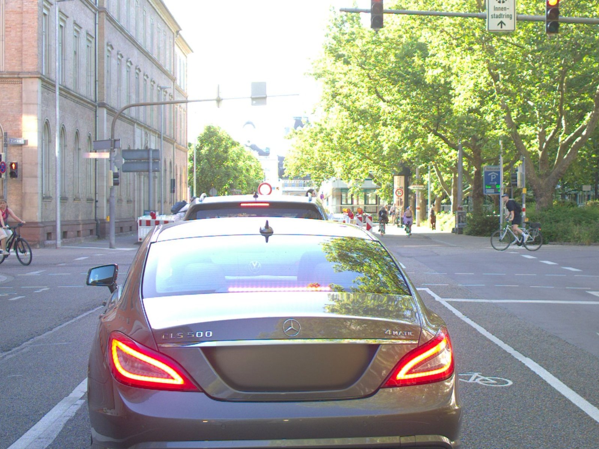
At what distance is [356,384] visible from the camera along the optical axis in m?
5.72

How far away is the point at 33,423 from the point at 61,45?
39.1 meters

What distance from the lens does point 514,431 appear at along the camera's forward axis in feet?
28.6

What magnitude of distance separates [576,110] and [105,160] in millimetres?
20510

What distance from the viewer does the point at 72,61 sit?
1960 inches

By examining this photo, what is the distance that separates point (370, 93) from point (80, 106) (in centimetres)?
2503

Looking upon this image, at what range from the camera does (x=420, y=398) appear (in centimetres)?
576

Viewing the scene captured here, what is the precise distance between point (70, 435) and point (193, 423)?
10.5 feet

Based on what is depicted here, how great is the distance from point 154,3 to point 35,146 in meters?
27.6

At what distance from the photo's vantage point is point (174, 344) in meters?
5.63

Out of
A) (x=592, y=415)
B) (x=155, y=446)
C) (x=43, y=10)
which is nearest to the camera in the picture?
(x=155, y=446)

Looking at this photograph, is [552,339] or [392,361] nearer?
[392,361]

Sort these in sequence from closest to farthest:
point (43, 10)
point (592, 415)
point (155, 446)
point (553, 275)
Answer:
point (155, 446), point (592, 415), point (553, 275), point (43, 10)

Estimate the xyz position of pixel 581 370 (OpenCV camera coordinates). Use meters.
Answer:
(2.65, 1.36, 12.00)

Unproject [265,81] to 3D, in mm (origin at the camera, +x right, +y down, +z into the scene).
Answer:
(-1283, -5316, 48004)

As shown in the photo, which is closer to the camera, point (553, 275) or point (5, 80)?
point (553, 275)

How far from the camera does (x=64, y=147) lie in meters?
47.1

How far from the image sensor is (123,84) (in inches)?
2346

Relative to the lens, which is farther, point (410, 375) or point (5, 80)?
point (5, 80)

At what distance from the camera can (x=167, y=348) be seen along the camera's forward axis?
5.72 m

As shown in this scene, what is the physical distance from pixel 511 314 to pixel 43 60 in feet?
96.5

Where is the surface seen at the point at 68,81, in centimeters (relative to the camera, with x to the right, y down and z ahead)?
(-803, -495, 4472)

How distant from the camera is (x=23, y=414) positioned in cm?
956
